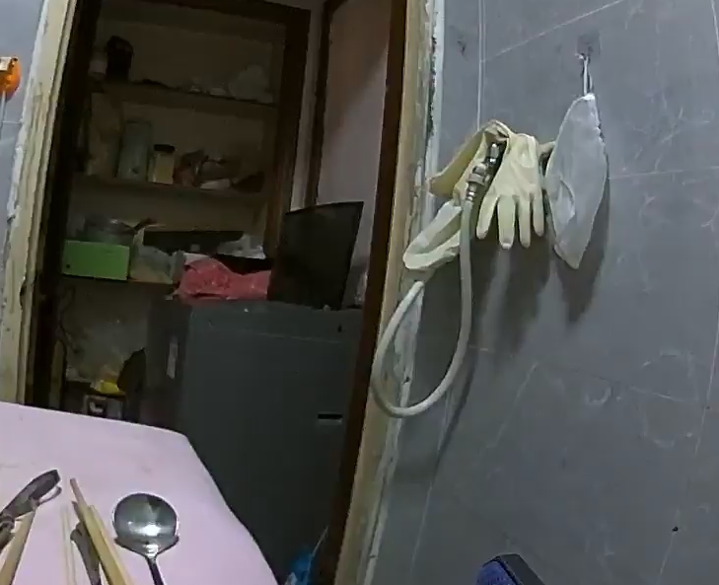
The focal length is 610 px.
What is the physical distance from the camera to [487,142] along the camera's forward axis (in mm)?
1048

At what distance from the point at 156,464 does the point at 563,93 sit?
86.4cm

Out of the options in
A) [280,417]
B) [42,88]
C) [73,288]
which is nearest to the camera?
[42,88]

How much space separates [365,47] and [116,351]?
1.420 m

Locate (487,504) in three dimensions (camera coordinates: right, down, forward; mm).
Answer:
(237, 357, 1005)

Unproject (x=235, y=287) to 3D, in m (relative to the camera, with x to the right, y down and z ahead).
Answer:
(-0.415, -0.018, 2.012)

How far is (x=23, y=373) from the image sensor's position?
0.933 m

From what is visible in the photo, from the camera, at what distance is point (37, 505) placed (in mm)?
376

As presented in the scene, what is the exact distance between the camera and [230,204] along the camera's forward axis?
2319 millimetres

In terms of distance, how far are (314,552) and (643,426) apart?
950 mm

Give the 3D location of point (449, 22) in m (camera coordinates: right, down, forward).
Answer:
(0.214, -0.570, 1.194)

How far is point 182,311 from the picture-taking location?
1399 mm

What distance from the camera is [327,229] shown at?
5.579ft

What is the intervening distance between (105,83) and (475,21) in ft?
4.929

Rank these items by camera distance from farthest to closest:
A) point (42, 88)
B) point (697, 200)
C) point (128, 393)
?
point (128, 393) → point (42, 88) → point (697, 200)

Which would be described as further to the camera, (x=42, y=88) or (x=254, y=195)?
(x=254, y=195)

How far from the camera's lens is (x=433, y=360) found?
3.827ft

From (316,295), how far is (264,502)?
0.579 m

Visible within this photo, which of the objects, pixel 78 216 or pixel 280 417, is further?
pixel 78 216

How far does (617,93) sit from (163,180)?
177.7 cm

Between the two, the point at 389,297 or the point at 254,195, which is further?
the point at 254,195

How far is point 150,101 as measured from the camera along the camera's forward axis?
7.240ft

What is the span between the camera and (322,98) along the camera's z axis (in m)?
2.216
